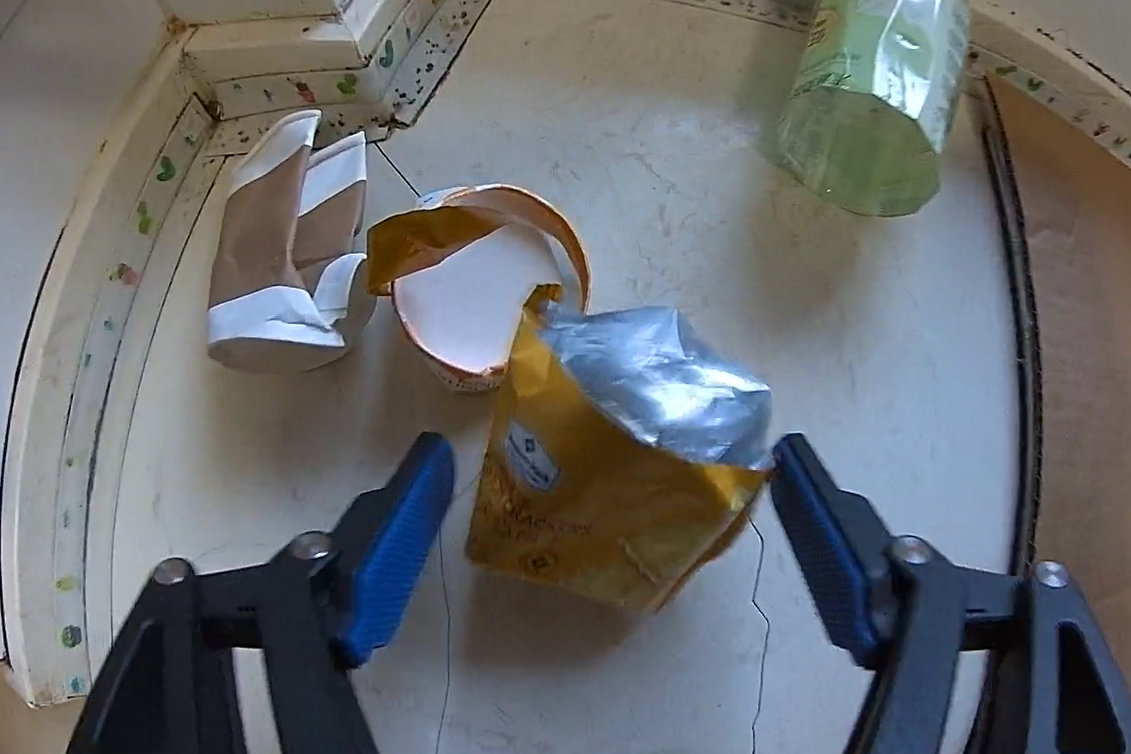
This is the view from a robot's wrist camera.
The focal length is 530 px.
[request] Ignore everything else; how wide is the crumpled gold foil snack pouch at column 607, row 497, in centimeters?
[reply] The breadth of the crumpled gold foil snack pouch at column 607, row 497 is about 5.0 cm.
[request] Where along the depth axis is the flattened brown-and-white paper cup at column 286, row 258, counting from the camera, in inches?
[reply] The camera is separated from the flattened brown-and-white paper cup at column 286, row 258 by 4.3 in.
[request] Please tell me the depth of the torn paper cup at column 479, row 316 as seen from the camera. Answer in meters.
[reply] Seen from the camera, the torn paper cup at column 479, row 316 lies at a depth of 0.127 m.
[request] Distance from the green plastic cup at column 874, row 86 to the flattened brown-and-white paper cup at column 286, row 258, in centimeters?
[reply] The flattened brown-and-white paper cup at column 286, row 258 and the green plastic cup at column 874, row 86 sit about 15.8 cm from each other.
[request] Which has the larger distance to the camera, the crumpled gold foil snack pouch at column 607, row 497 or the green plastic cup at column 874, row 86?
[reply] Comparing the green plastic cup at column 874, row 86 and the crumpled gold foil snack pouch at column 607, row 497, the more distant object is the green plastic cup.
